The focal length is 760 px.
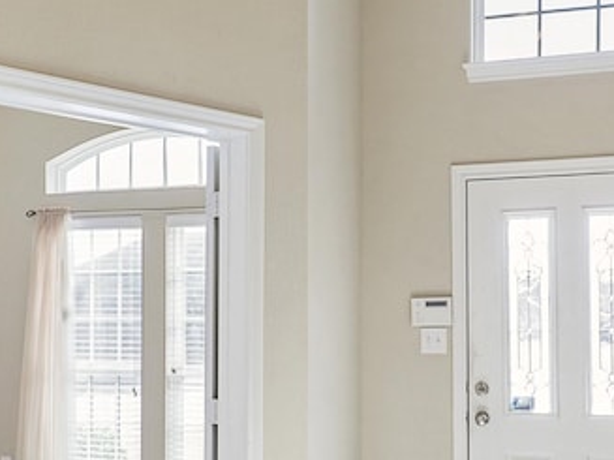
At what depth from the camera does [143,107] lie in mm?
2666

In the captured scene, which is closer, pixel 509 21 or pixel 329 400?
pixel 329 400

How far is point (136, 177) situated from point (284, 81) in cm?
273

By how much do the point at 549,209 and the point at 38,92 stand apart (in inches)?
92.1

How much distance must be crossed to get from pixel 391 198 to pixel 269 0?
1.22 m

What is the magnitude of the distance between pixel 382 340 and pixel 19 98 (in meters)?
2.09

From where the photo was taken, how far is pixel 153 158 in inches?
217

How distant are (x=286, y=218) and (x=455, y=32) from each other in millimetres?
1503

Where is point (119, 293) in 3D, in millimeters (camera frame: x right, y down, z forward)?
(-1331, 460, 5406)

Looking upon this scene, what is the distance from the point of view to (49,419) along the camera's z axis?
5266 millimetres

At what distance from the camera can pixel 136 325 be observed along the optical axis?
5340mm

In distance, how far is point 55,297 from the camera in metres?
5.41

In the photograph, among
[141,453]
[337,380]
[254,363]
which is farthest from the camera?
[141,453]

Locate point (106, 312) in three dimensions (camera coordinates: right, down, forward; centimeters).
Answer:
(-143, 60, 542)

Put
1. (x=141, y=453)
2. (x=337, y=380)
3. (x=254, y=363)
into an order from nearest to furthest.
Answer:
1. (x=254, y=363)
2. (x=337, y=380)
3. (x=141, y=453)

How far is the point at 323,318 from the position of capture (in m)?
3.22

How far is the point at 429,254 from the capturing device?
148 inches

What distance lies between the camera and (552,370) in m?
3.55

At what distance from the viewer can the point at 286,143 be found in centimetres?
302

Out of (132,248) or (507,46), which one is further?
(132,248)

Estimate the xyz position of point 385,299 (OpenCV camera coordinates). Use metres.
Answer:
(0.40, 0.35, 3.80)

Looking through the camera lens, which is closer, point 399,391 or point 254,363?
point 254,363

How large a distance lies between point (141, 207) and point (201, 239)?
503 mm
